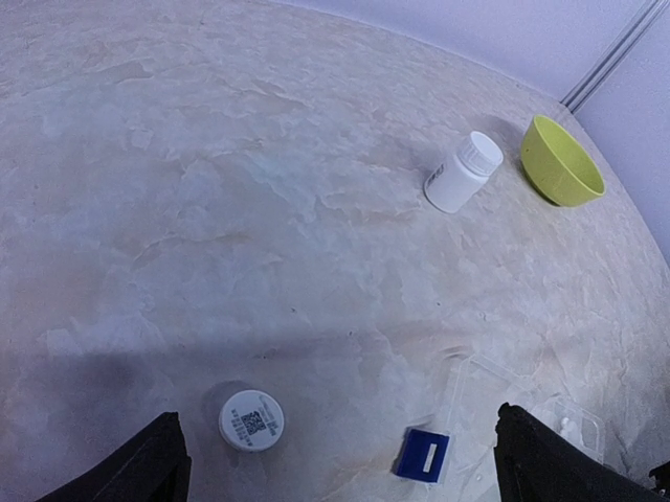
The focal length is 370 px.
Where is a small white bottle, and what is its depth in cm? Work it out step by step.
Position in the image: (464, 173)
Edge pixels: (447, 158), (480, 188)
Size in pixels = √((480 − 447)² + (188 − 158)²) = 45 px
Actual size ≈ 3.0 cm
Depth = focal length × actual size / size in pixels = 370 × 3.0 / 45 = 24.7 cm
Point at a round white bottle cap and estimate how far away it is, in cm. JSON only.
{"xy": [252, 417], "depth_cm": 13.4}
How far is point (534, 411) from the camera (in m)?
0.199
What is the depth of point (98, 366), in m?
0.128
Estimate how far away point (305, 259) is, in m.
0.197
